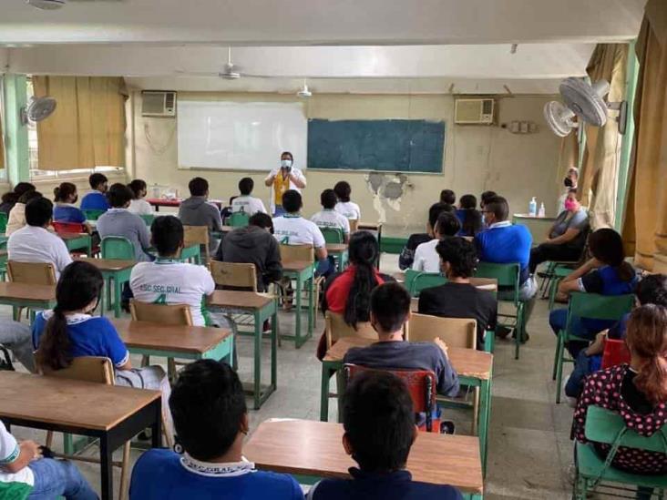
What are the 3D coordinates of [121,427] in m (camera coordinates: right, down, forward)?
(-0.69, 0.58, 2.08)

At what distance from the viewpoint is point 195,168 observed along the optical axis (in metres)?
11.3

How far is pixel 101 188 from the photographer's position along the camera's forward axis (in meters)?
7.77

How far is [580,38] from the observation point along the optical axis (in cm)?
543

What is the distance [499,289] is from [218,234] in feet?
10.0

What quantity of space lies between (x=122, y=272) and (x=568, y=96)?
145 inches

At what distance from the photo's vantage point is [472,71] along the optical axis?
8.05m

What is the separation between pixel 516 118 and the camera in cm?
984

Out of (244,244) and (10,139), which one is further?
(10,139)

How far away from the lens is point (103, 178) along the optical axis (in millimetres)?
7770

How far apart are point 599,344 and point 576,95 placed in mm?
2544

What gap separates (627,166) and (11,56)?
801cm

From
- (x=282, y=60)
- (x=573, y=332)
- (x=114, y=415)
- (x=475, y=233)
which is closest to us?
(x=114, y=415)

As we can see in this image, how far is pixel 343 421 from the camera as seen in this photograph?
4.72 ft

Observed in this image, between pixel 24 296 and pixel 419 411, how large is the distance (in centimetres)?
249

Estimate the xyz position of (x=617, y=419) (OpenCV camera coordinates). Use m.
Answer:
(0.96, 0.57, 2.15)

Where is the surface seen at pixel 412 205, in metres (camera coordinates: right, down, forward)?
(1.29, -0.73, 10.42)

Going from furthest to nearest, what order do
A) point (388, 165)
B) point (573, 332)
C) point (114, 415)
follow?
point (388, 165), point (573, 332), point (114, 415)

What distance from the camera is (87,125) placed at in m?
10.5

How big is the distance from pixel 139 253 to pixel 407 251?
231 cm

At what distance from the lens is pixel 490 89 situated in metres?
9.73

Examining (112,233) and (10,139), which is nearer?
(112,233)
